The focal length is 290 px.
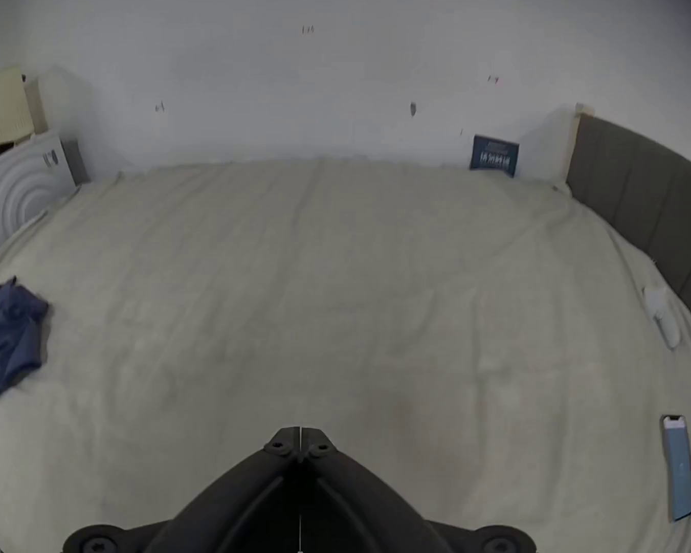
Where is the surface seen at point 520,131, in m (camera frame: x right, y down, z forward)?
(0.639, -0.525, 0.857)

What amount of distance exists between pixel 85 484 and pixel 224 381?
179 millimetres

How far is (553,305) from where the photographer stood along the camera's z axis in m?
0.345

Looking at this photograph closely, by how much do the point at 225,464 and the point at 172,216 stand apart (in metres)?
0.535

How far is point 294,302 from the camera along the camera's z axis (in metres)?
0.339

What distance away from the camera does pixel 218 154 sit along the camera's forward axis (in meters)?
1.030

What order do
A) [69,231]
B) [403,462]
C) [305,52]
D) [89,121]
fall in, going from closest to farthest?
1. [403,462]
2. [69,231]
3. [305,52]
4. [89,121]

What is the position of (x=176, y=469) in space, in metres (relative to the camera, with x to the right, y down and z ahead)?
(-0.135, 0.159, 0.174)

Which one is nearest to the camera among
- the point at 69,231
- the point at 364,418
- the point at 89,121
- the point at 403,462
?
the point at 403,462

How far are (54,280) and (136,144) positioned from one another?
3.174 feet

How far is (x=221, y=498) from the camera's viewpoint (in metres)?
0.055

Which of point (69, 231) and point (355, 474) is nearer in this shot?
point (355, 474)

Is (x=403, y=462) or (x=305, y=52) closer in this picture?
(x=403, y=462)

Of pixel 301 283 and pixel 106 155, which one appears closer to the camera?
pixel 301 283

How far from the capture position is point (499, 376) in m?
0.263

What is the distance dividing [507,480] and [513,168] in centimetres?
106.3

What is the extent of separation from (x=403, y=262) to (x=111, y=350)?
1.319 ft

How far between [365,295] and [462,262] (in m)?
0.169

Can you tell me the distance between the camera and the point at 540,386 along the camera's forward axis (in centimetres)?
25.0

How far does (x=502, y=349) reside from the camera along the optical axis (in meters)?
0.290

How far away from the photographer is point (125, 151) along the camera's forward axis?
3.360 ft

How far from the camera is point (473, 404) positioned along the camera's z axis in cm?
24.0

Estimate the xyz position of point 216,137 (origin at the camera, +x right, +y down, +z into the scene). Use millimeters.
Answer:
(-482, -561, 987)
